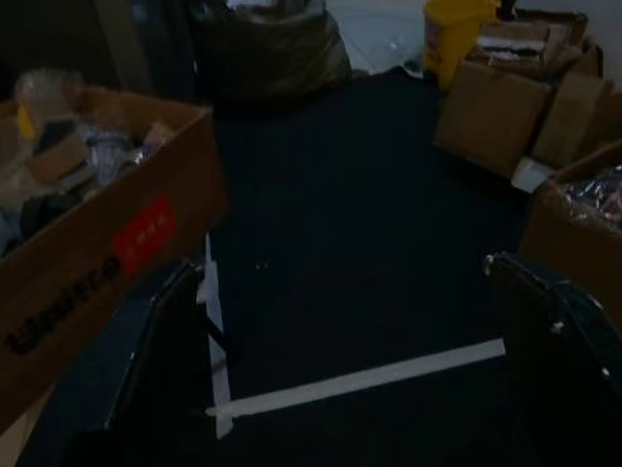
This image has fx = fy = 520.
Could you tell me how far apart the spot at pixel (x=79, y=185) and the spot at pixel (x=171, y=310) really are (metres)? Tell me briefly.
approx 0.596 m
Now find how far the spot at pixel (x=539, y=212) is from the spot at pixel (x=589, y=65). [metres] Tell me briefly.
Around 0.580 m.
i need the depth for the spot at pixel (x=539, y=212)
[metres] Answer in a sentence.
The depth is 0.866 m.
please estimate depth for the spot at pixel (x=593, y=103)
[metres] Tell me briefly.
Estimated at 1.087 m.
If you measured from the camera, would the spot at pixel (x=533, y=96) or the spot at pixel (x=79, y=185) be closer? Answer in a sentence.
That would be the spot at pixel (x=79, y=185).
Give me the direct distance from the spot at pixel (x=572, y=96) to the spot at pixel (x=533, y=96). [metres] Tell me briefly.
Around 0.083 m.
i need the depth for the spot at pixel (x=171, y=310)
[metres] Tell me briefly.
Around 0.089 m.
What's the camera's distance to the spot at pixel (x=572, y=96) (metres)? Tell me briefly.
Estimated at 1.127 m.
